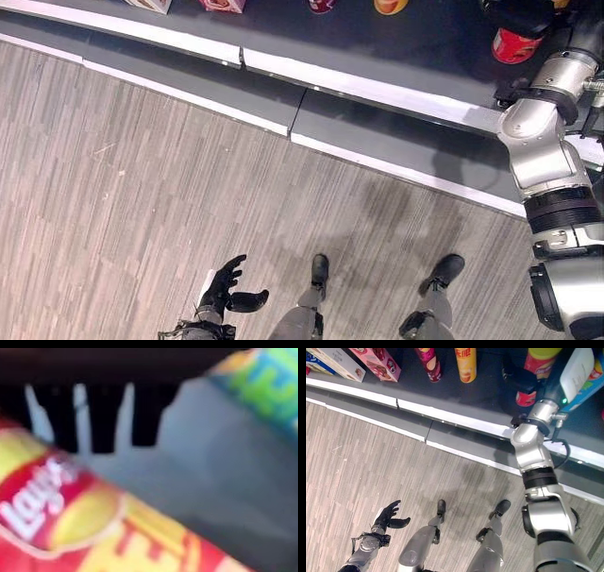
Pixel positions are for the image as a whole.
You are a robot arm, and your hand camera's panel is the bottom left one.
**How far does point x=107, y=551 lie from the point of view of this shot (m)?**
Depth: 0.106 m.

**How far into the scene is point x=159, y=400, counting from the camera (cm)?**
Somewhere near 10.9 cm.

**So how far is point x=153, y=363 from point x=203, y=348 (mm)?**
Around 9 mm, point to point.

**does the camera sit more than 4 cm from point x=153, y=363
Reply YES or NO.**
YES

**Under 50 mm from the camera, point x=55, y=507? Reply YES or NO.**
NO

